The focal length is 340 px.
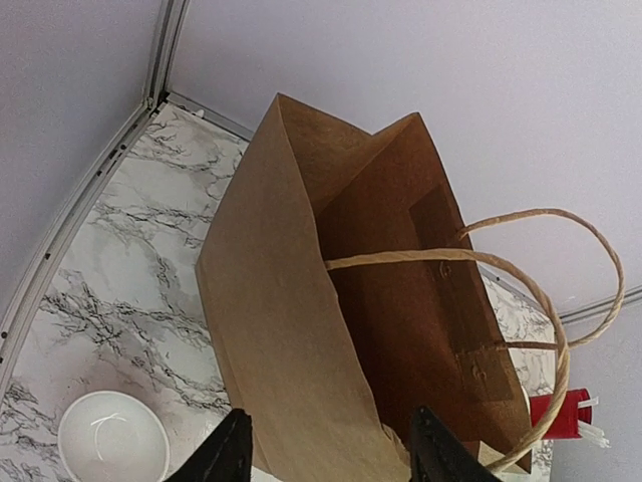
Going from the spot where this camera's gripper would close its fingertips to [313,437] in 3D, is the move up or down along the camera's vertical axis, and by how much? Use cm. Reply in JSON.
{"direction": "down", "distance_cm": 6.1}

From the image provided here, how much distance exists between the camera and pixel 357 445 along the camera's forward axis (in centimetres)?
14.4

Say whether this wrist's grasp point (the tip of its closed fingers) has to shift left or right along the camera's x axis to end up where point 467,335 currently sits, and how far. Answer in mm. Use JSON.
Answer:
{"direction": "right", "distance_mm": 93}

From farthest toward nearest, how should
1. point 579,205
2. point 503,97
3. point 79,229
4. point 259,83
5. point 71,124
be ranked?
point 579,205, point 259,83, point 503,97, point 79,229, point 71,124

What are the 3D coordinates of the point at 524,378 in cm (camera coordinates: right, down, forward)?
(47.0, 31.1, 67.5)

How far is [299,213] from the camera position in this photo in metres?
0.171

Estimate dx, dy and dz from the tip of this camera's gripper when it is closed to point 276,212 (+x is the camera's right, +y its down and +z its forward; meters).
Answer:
(-0.030, -0.073, 0.101)

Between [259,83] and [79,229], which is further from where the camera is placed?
[259,83]

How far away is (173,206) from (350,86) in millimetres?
302

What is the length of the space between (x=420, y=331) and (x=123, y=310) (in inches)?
13.04

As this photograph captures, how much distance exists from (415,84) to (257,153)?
0.318m

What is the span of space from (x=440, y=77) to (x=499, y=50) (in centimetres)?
9.1

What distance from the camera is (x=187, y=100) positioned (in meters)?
0.509

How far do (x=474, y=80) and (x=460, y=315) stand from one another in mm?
347

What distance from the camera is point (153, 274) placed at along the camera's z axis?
0.385 meters

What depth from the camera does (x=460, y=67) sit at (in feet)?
1.265

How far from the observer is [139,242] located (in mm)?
390

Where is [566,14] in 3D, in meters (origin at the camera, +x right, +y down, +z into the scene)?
(0.292, -0.284, 0.273)

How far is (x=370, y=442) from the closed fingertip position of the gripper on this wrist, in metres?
0.057

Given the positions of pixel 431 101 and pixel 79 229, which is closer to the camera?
pixel 79 229

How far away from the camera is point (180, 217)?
42.9 cm

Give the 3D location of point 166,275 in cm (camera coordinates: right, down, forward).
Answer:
(-20.3, 3.5, 39.3)

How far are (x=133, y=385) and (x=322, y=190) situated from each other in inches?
11.93

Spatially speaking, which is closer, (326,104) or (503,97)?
(503,97)

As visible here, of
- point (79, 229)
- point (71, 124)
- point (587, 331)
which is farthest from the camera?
point (587, 331)

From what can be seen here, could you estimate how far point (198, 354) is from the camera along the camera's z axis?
377 mm

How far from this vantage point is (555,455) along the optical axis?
648 mm
